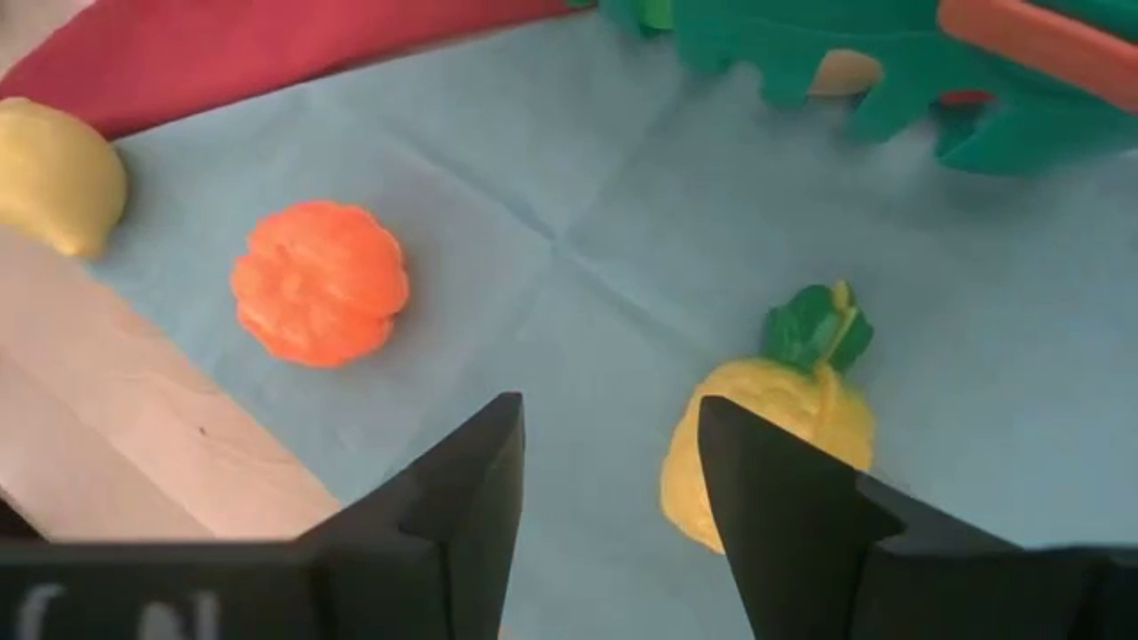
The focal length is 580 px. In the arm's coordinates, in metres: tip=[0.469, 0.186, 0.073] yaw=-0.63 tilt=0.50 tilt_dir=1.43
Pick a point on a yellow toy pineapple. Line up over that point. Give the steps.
Yellow toy pineapple: at (785, 383)
Spot straight below the gripper: (661, 394)
Gap right in the picture: about 0.034 m
Gap up in the picture: about 0.005 m
Picture right, in the arm's axes = (cos(yaw), sin(yaw)) = (cos(-0.63), sin(-0.63)) = (0.808, -0.589)
Picture up, in the arm's axes = (-sin(yaw), cos(yaw)) = (0.589, 0.808)
Move = gap right * picture right + gap up * picture up = 0.034 * (0.808, -0.589) + 0.005 * (0.589, 0.808) = (0.030, -0.016) m
Target = tip + move = (0.469, 0.186) + (0.030, -0.016) = (0.499, 0.170) m
Length of the move = sqrt(0.030^2 + (-0.016)^2) = 0.034 m
Lined up before the move (within 0.02 m)? 0.034 >= 0.02, so no
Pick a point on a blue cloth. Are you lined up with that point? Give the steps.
Blue cloth: at (617, 207)
Spot straight below the gripper: (661, 394)
Gap right in the picture: about -0.014 m
Gap up in the picture: about 0.060 m
Picture right, in the arm's axes = (cos(yaw), sin(yaw)) = (cos(-0.63), sin(-0.63)) = (0.808, -0.589)
Picture up, in the arm's axes = (-sin(yaw), cos(yaw)) = (0.589, 0.808)
Move = gap right * picture right + gap up * picture up = -0.014 * (0.808, -0.589) + 0.060 * (0.589, 0.808) = (0.024, 0.057) m
Target = tip + move = (0.469, 0.186) + (0.024, 0.057) = (0.493, 0.243) m
Length of the move = sqrt(0.024^2 + 0.057^2) = 0.062 m
Lined up (within 0.02 m)? 0.062 >= 0.02, so no
